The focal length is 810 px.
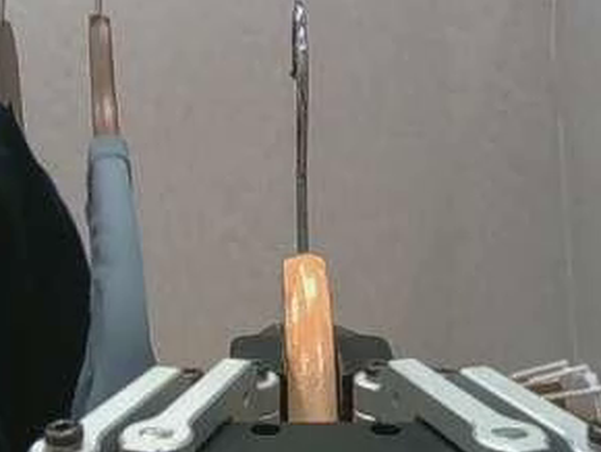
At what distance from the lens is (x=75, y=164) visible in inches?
78.46

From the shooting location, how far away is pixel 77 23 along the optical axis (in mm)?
1978

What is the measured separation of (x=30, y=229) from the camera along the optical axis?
14.60 inches

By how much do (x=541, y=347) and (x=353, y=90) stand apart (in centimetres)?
103.1

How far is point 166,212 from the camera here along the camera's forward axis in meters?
2.108

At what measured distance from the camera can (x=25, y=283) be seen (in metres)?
0.365

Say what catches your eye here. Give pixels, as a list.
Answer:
- light wooden hanger (311, 326)

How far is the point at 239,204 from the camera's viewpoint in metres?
2.150

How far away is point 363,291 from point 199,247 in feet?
1.436

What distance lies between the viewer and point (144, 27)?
6.857 feet

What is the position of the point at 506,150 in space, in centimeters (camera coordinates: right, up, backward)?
(35.2, 13.1, -140.0)

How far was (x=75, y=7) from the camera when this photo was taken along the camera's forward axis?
199.2 cm

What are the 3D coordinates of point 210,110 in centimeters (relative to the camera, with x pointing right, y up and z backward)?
(-23.8, 30.6, -213.2)
